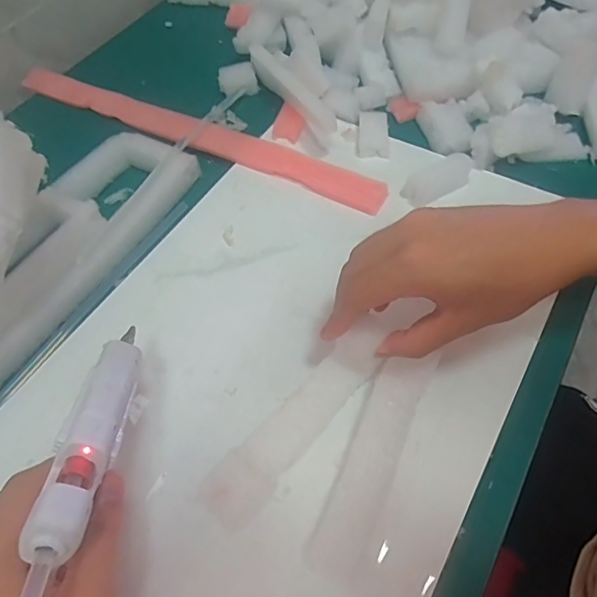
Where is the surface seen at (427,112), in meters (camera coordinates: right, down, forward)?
(0.126, -0.182, 0.483)

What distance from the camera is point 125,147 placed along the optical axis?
46.5cm

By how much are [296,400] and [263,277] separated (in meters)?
0.111

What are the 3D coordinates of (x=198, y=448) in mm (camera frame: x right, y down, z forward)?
(-65, 97, 321)

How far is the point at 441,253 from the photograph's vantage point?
0.827 ft

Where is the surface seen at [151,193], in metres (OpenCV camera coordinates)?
(-0.130, -0.093, 0.437)

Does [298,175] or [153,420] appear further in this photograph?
[298,175]

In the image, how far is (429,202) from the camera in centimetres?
42.9

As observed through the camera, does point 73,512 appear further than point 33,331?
No

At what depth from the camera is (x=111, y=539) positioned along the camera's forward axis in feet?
0.782

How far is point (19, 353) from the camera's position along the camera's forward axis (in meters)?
0.364

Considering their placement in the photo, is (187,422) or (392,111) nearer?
(187,422)

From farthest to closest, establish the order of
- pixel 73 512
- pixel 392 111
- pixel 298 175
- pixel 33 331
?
pixel 392 111 → pixel 298 175 → pixel 33 331 → pixel 73 512

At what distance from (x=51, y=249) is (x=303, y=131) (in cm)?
25.2

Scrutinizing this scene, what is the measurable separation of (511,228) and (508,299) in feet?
0.128

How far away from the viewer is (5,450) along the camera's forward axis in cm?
33.0

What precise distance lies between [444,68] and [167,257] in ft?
1.079

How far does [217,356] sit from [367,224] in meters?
0.168

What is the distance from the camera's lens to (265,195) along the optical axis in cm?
44.1

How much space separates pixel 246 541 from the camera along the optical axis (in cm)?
29.3

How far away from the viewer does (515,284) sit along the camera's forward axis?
0.838 ft

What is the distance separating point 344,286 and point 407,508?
14.1cm

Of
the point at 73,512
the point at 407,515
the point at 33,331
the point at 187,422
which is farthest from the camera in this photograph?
the point at 33,331
